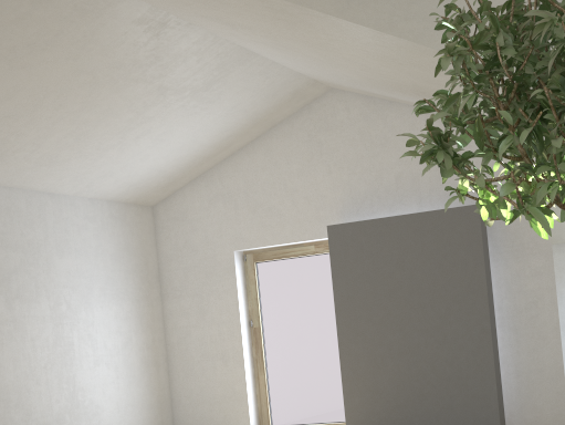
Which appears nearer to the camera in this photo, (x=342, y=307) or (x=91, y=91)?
(x=91, y=91)

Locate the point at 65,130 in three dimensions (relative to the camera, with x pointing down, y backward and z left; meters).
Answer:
(-0.69, -8.86, 1.85)

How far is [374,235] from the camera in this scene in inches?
383

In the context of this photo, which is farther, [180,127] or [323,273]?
[323,273]

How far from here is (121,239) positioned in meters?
10.7

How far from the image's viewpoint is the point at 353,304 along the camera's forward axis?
977cm

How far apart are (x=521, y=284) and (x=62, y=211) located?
455cm

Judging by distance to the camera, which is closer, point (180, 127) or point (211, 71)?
point (211, 71)

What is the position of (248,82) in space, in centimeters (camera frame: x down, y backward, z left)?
(-120, -947, 31)

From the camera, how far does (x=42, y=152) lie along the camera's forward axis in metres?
9.06

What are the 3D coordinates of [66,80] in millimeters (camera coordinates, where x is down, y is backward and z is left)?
(-1017, -8120, 1672)

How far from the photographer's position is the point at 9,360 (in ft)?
29.6

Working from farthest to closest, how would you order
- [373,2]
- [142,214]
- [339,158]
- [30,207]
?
[142,214]
[339,158]
[30,207]
[373,2]

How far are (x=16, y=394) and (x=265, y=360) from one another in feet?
9.23

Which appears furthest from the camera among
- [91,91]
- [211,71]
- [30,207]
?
[30,207]

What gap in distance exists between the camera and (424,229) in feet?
31.1

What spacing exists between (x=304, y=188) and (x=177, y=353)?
2385 millimetres

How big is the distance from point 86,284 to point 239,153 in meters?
2.16

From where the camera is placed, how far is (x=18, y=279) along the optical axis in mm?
9307

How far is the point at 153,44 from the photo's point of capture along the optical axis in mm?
8162

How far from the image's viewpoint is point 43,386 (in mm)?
9352

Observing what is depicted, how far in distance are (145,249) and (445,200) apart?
3.45 m

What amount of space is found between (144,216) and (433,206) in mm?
3338
